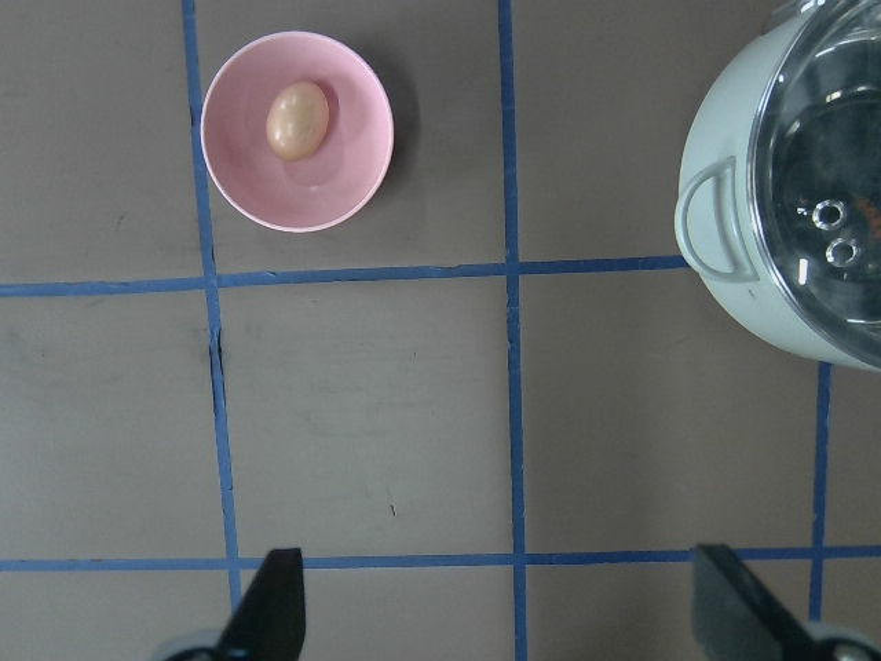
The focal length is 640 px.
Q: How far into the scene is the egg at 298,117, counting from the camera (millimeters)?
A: 456 millimeters.
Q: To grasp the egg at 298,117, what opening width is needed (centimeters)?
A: 4.6 centimeters.
